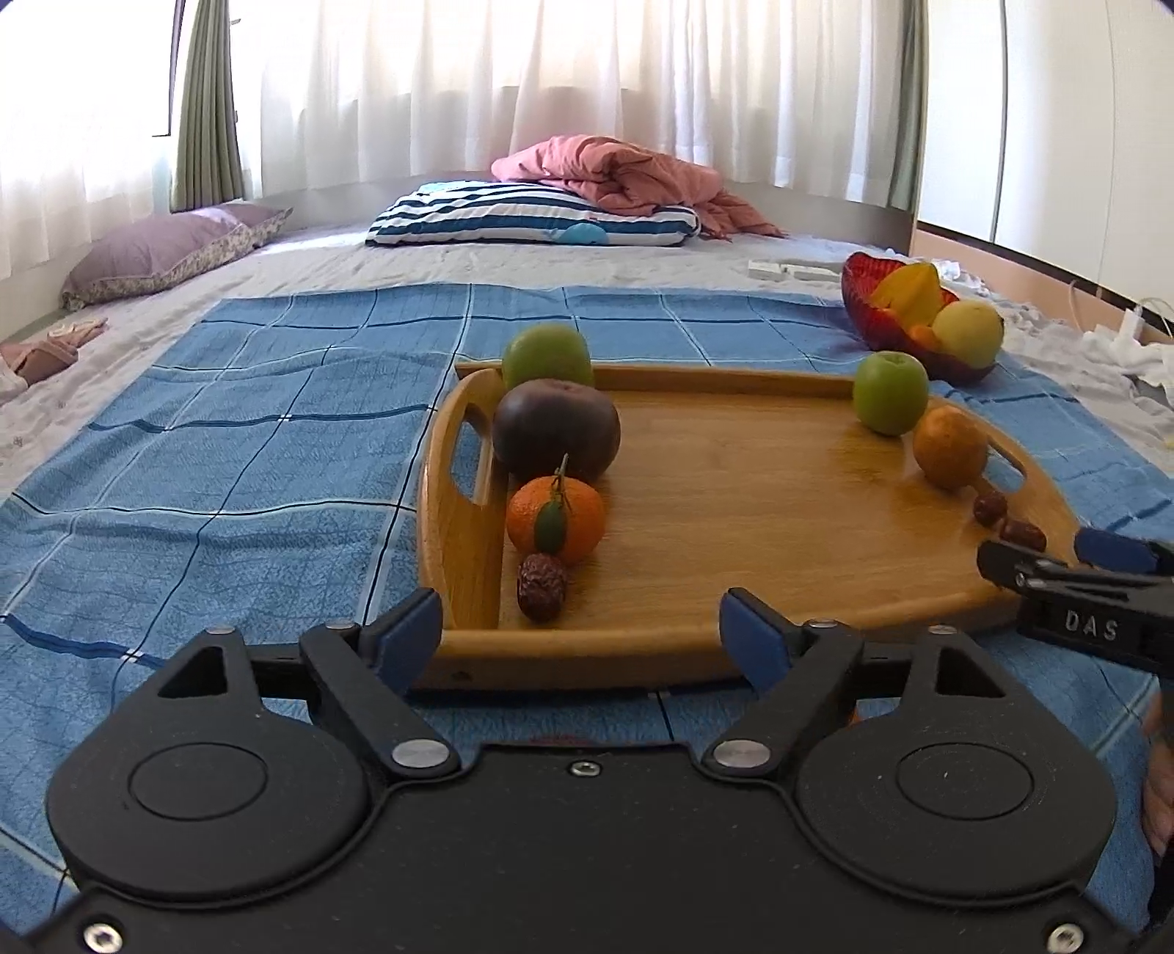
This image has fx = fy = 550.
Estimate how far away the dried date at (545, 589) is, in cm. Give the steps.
Actual size: about 1.8 cm
Opposite edges: (516, 585), (566, 592)
Size in the image = sqrt((566 - 516)^2 + (592 - 585)^2) = 50 px
Depth = focal length * actual size / size in the image = 550 * 1.8 / 50 = 19.8 cm
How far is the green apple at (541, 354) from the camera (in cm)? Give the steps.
Actual size: about 5.1 cm
Opposite edges: (503, 356), (589, 352)
Size in the image = sqrt((589 - 503)^2 + (356 - 352)^2) = 86 px
Depth = focal length * actual size / size in the image = 550 * 5.1 / 86 = 32.6 cm
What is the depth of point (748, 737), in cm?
6.3
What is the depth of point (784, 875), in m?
0.039
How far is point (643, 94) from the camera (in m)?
1.374
